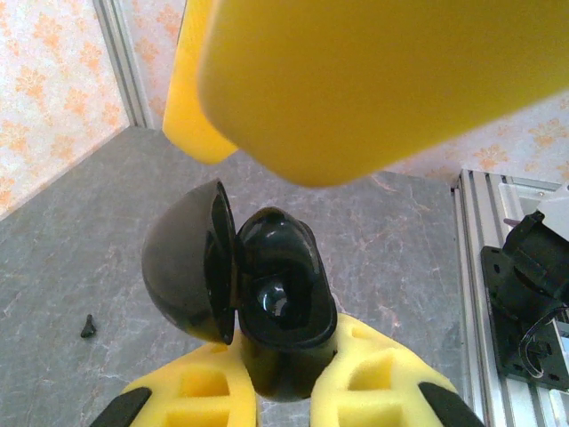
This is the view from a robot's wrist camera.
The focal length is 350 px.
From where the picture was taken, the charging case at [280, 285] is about 7.7 cm away.
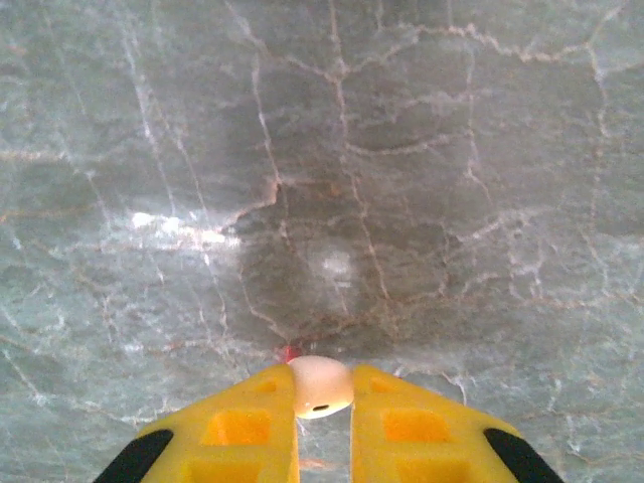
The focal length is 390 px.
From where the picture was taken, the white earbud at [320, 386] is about 8.9 cm away.
